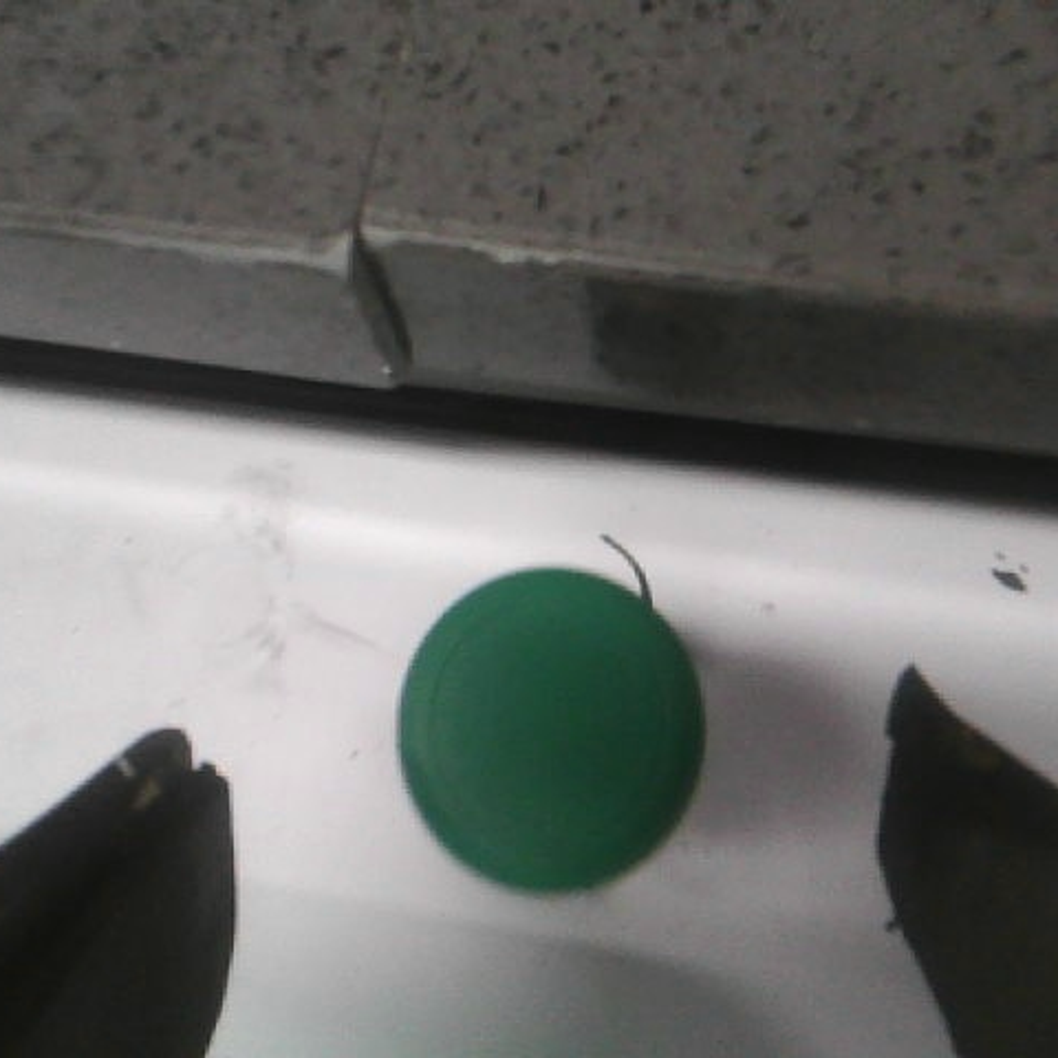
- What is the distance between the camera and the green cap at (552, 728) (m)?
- 0.134m
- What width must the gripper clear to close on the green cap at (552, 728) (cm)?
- 3.8cm
